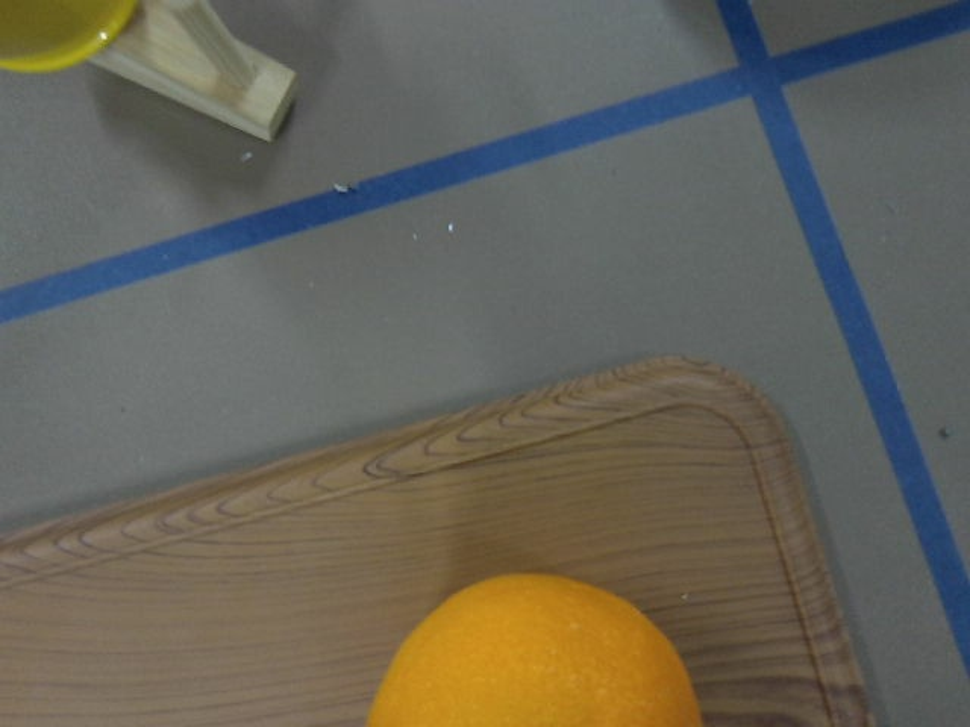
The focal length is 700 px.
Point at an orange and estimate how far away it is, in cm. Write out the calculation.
Location: (526, 650)
Opposite edges: (399, 650), (673, 650)
Size in pixels = 673 - 399 = 274 px
True size ~ 6.1 cm
Depth = focal length * true size / size in pixels = 700 * 6.1 / 274 = 15.6 cm
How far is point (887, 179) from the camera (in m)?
0.214
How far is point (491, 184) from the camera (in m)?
0.215
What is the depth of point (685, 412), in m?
0.195
